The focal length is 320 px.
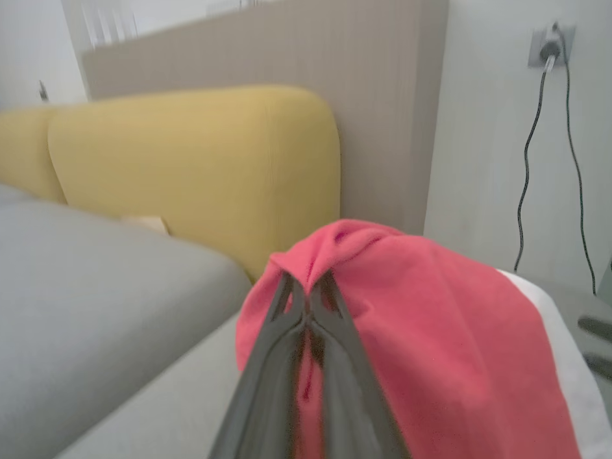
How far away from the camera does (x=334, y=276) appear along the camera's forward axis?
0.333 feet

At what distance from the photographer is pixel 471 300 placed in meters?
0.110

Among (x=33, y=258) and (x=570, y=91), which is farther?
(x=570, y=91)

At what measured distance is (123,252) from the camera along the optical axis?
0.711 meters

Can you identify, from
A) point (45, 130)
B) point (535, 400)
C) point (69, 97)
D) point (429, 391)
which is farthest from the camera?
point (69, 97)

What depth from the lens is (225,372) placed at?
35.8 centimetres

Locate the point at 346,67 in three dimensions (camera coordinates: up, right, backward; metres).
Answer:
(0.396, 0.100, -0.790)

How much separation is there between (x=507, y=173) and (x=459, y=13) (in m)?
0.445

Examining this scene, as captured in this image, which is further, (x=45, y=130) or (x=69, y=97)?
(x=69, y=97)

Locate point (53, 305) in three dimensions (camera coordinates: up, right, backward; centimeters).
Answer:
(-12.9, -42.9, -52.0)

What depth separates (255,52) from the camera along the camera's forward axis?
92.2 cm

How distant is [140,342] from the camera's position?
19.70 inches

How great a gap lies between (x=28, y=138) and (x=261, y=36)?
1091 mm

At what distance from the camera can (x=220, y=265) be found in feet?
2.262

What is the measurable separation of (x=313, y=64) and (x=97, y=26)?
123.8cm

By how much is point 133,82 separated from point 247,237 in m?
1.000

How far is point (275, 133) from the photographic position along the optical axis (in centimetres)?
64.5

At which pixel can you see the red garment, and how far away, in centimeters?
[436,347], 9.6 centimeters
